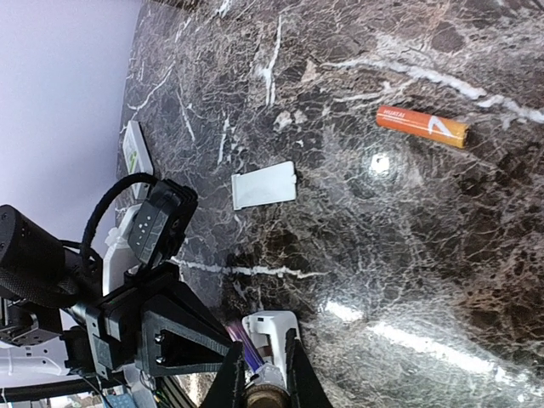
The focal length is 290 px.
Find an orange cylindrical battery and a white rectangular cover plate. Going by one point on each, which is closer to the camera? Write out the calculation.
Orange cylindrical battery: pixel (422, 124), depth ~ 10.6 cm
White rectangular cover plate: pixel (264, 185), depth ~ 19.5 cm
Compare the depths: 10.6 < 19.5
Closer: orange cylindrical battery
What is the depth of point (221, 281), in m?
0.242
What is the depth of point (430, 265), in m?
0.113
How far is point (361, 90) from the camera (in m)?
0.138
